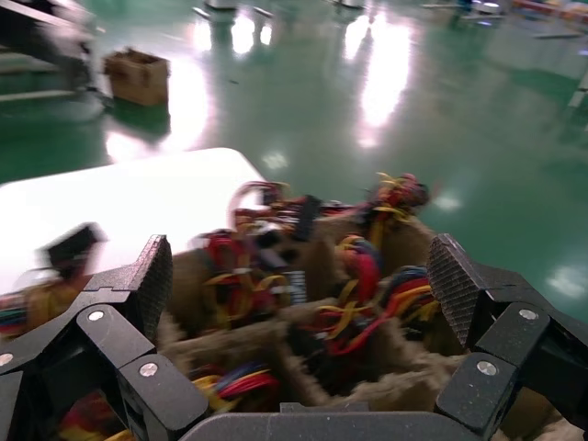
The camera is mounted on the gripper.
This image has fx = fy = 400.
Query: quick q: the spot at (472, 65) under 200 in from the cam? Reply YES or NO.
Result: YES
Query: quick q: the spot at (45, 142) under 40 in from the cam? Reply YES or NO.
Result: NO
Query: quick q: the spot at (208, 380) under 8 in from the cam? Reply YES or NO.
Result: NO
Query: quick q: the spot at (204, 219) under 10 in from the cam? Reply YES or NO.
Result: NO
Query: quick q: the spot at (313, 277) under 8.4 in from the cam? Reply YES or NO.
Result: NO
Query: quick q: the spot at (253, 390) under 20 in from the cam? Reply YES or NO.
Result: YES
